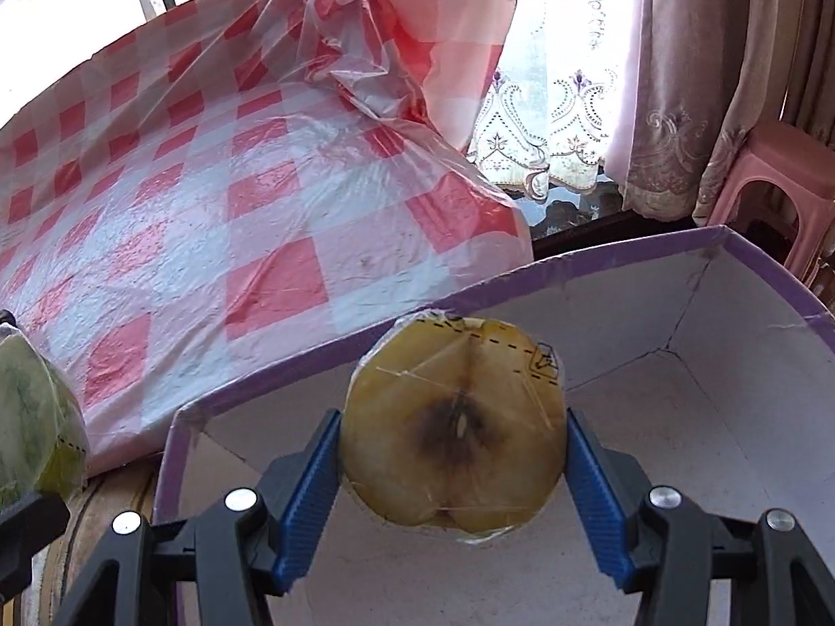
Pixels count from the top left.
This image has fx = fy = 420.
Please work out how wide the cut pear seen at column 454, row 416 is. I need it in cm. No need to be exact. Reply in plain English.
Answer: Probably around 6 centimetres.
Which object has the greater depth, the cut pear seen at column 454, row 416 or the pink stool seen at column 780, row 155? Reply in plain English.
Answer: I'd go with the pink stool.
